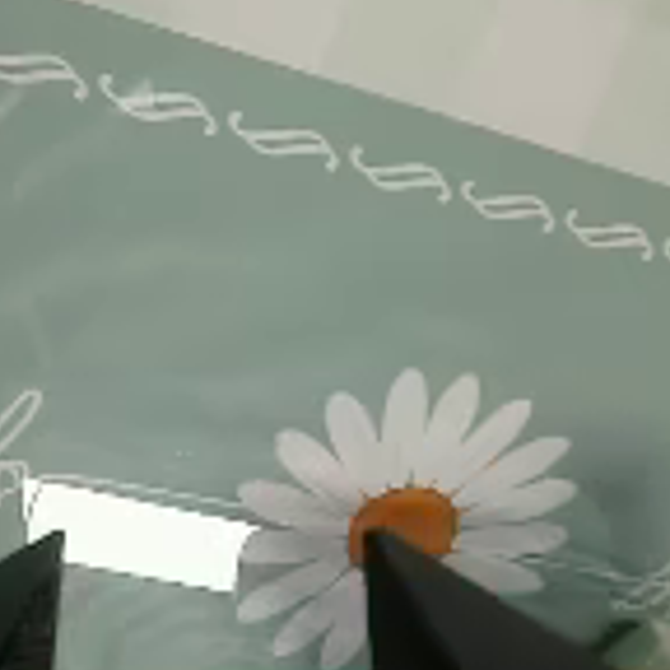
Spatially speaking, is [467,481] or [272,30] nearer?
[272,30]

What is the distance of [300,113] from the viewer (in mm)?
294

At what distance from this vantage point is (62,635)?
13.66 inches

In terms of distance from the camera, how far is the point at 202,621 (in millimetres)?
359

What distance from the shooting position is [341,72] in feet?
0.959

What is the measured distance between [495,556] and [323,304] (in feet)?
0.399

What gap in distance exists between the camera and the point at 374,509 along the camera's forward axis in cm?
36.0

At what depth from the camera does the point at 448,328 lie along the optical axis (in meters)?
0.338

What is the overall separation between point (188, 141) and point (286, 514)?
0.130 meters

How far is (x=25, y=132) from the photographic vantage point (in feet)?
0.898

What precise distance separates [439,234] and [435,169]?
20 mm

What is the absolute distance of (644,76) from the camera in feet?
1.046

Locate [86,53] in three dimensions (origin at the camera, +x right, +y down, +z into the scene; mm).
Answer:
(-64, -72, 269)

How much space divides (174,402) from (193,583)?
0.229 ft

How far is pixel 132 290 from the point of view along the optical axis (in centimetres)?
30.2

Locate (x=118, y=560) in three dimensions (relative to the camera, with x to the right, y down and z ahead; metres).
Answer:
(-0.070, 0.073, 0.339)

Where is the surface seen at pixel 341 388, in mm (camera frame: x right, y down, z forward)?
(2, 17, 336)

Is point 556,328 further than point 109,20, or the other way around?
point 556,328

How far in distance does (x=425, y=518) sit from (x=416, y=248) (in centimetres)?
9.9

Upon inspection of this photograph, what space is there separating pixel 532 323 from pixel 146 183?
132 mm
